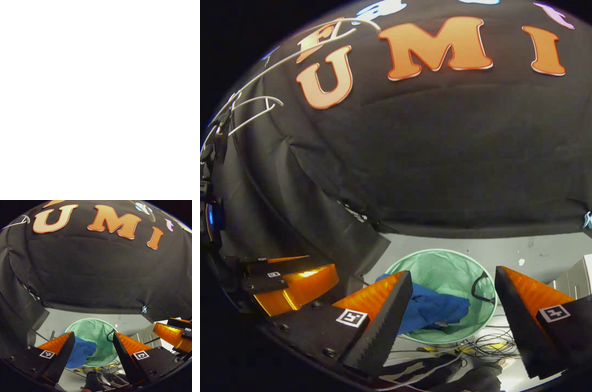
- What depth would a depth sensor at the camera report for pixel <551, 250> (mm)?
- 751 mm
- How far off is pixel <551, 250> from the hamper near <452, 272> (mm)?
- 778 mm
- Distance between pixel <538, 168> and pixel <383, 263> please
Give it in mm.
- 1297 mm
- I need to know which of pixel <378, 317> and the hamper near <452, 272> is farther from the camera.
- the hamper near <452, 272>
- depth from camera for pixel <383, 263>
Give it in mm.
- 1324 mm
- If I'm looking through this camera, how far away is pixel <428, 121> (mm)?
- 625 mm
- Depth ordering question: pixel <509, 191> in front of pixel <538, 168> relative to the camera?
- no
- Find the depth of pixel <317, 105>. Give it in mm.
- 681 mm
